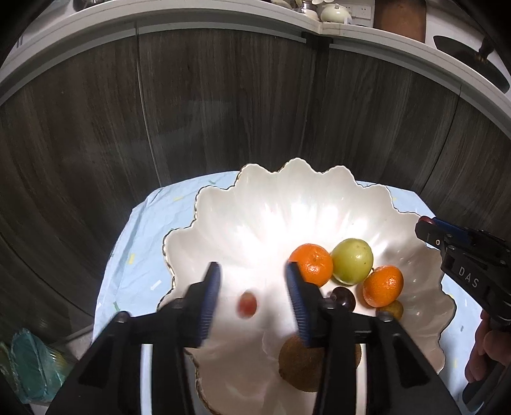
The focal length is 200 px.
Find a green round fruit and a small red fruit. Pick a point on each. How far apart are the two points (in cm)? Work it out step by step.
Green round fruit: at (352, 260), depth: about 16.7 cm
Small red fruit: at (247, 304), depth: about 16.9 cm
Offset in the image plane: about 10.7 cm
Depth offset = 16.9 - 16.7 = 0.2 cm
Straight-line distance = sqrt(offset in the image plane^2 + depth offset^2) = sqrt(10.7^2 + 0.2^2) = 10.7 cm
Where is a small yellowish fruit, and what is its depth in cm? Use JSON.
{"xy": [394, 309], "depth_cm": 14.2}
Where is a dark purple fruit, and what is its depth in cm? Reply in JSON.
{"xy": [344, 298], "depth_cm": 15.4}
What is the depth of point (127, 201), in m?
0.329
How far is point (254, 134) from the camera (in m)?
0.443
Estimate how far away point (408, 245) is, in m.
0.183
